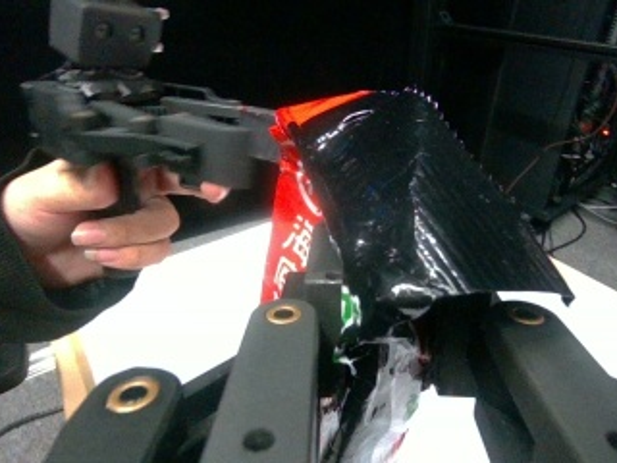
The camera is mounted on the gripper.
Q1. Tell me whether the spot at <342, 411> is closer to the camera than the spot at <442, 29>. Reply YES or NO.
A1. YES

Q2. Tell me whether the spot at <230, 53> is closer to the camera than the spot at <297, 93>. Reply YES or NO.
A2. YES

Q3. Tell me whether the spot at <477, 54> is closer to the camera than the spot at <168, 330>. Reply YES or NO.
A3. NO

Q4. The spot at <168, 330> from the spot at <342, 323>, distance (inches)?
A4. 16.9 in

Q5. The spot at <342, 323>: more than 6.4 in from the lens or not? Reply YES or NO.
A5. NO

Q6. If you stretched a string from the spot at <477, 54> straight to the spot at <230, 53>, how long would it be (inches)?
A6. 33.2 in

